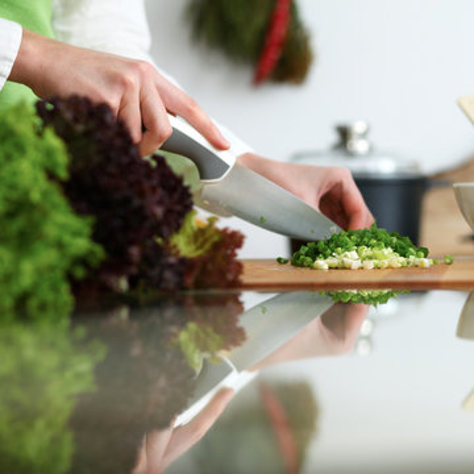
Camera-to-stainless steel pot @ (377,178) range in feet? -> That's 5.9 feet.
Camera-to-kitchen knife @ (245,190) range in feet? -> That's 4.4 feet.
Camera-to-pot lid @ (358,154) range in feet? -> That's 6.1 feet.
Camera-to-surface at (464,48) range in feet? -> That's 8.3 feet.
Camera-to-surface at (435,199) range in feet? -> That's 7.8 feet.
Camera-to-surface at (88,120) range in feet? -> That's 3.2 feet.
